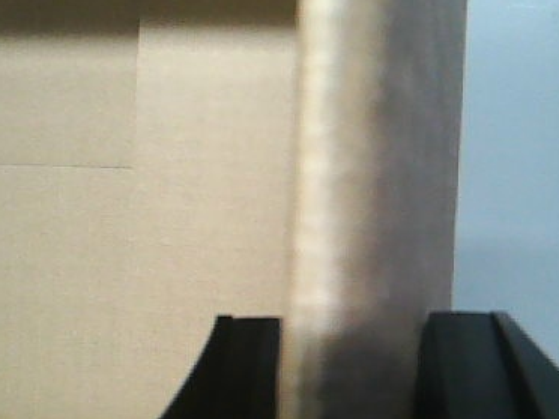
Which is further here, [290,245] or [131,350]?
[131,350]

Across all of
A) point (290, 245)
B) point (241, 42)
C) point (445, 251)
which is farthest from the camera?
point (241, 42)

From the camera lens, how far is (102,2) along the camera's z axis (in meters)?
0.35

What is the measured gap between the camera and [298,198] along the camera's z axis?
3.39 inches

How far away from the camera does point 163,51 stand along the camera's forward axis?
338mm

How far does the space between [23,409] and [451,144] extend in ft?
0.91

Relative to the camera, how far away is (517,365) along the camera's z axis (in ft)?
0.30

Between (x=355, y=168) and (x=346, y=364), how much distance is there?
0.072ft

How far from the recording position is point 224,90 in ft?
1.05

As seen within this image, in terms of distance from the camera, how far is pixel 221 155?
32.2 cm

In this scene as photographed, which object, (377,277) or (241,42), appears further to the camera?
(241,42)

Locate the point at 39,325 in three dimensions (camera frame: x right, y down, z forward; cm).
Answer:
(-10.7, 5.2, 35.5)

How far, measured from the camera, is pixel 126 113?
35.1 cm

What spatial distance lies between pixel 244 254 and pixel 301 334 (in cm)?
23.8

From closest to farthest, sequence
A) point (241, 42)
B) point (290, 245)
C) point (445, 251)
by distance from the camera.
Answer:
point (290, 245) < point (445, 251) < point (241, 42)

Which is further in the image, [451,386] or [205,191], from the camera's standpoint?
[205,191]

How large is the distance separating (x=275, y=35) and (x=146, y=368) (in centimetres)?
15.5

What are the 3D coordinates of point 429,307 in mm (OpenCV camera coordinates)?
(24, 16, 118)

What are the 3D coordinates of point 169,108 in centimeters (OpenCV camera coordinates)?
(-4.9, -4.5, 33.6)

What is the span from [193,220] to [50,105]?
0.312 ft

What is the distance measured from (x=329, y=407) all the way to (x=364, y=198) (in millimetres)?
24

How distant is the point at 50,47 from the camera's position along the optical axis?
0.36 metres

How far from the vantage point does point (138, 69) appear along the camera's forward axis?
346 mm
